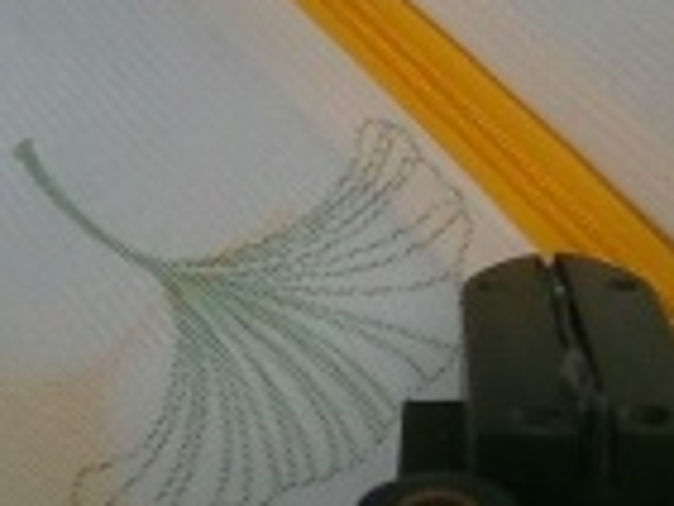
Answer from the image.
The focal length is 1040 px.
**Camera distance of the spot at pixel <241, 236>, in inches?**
I'd estimate 5 in.

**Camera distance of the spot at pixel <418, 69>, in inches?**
I'd estimate 5 in.

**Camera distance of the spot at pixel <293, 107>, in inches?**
I'd estimate 5 in.

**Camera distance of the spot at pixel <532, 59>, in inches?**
I'd estimate 5 in.

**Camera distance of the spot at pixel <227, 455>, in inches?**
I'd estimate 4 in.

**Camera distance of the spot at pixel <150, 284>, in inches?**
I'd estimate 5 in.

